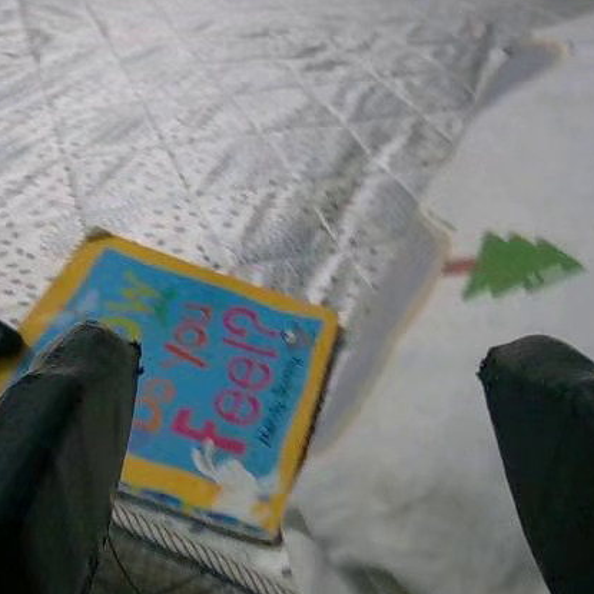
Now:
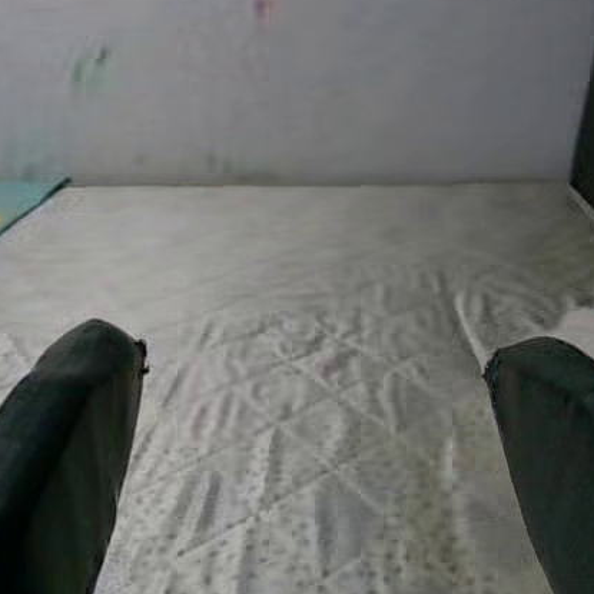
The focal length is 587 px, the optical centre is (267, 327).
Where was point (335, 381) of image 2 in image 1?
[311, 77]
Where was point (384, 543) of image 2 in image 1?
[273, 187]
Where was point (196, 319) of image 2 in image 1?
[203, 15]
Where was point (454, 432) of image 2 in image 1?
[408, 133]
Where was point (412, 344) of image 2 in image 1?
[416, 67]
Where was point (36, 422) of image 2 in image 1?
on the gripper
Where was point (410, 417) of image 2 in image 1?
[369, 114]
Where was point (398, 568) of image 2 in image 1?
[274, 205]
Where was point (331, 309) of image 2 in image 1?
[348, 31]
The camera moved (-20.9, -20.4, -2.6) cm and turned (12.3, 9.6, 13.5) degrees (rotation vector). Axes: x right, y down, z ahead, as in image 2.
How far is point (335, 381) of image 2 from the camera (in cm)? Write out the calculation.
Same point in image 1: (311, 77)
Lens distortion: small
Without the rotation = (311, 77) rotated by (-12.3, -9.6, -13.5) degrees = (171, 221)
Shift in x = 171 - 335 = -164 px
Pixels from centre = 171 - 267 = -96 px
Depth = (focal length * move right - pixels from centre * move ahead) / shift = (587 * (-20.9) - (-96) * (-2.6)) / (-164) = (-12268.3 - 249.6) / (-164) = -12517.9 / (-164) = 76.3 cm
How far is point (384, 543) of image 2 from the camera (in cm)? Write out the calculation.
Same point in image 1: (273, 187)
Lens distortion: small
Without the rotation = (273, 187) rotated by (-12.3, -9.6, -13.5) degrees = (158, 328)
Shift in x = 158 - 384 = -226 px
Pixels from centre = 158 - 267 = -109 px
Depth = (focal length * move right - pixels from centre * move ahead) / shift = (587 * (-20.9) - (-109) * (-2.6)) / (-226) = (-12268.3 - 283.4) / (-226) = -12551.7 / (-226) = 55.5 cm
